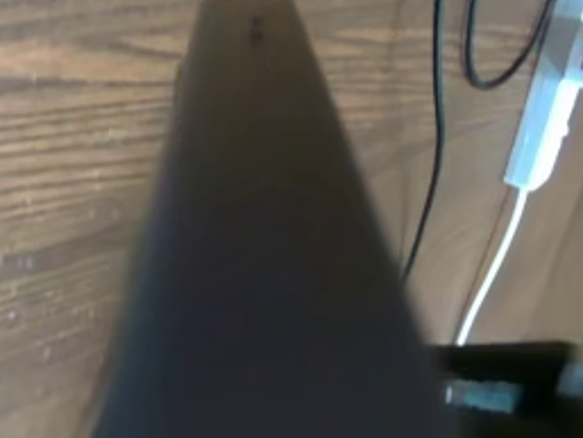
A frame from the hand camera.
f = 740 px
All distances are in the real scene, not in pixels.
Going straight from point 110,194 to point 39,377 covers 8 cm.
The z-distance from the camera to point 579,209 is 101 cm.
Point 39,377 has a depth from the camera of 28 cm.
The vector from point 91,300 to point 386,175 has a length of 25 cm.
